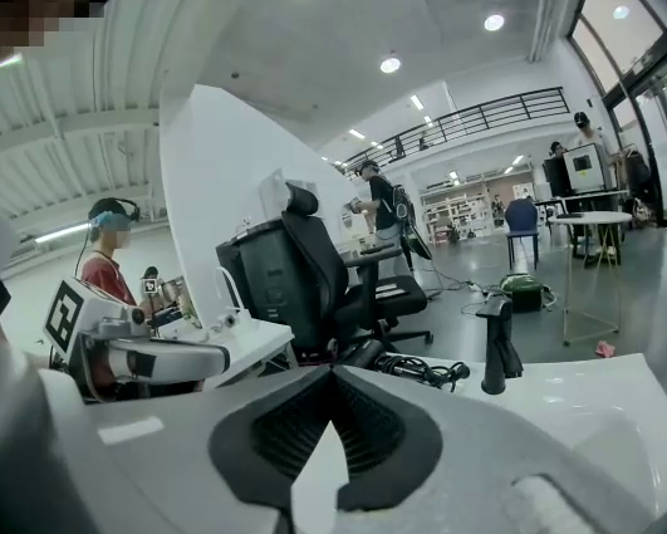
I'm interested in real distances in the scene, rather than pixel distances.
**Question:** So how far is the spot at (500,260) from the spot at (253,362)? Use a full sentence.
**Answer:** The spot at (500,260) and the spot at (253,362) are 309 cm apart.

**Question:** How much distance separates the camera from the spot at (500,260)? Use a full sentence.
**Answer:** The distance between the camera and the spot at (500,260) comes out to 216 cm.

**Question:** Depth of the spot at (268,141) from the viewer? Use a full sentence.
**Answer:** The distance between the lens and the spot at (268,141) is 262 cm.

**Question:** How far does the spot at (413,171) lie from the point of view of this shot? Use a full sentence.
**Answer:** The depth of the spot at (413,171) is 504 cm.

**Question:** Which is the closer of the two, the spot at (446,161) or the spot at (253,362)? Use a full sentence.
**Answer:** In the depth comparison of the spot at (446,161) and the spot at (253,362), the closer one is the spot at (253,362).

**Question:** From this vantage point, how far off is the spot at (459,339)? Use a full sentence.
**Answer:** From the lens, the spot at (459,339) is about 108 cm away.

